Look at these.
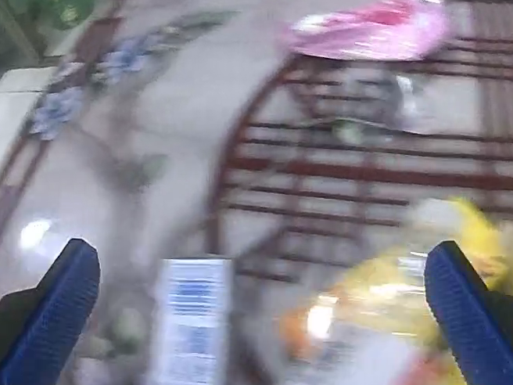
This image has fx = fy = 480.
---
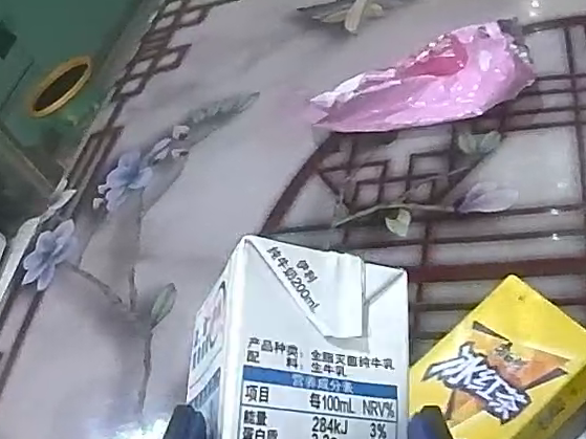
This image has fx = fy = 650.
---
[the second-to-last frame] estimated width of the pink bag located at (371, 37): 4.7 cm
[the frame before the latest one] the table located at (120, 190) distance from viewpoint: 37.7 cm
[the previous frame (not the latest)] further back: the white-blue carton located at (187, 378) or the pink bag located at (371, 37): The pink bag
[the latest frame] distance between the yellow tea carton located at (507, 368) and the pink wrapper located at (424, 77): 21.4 cm
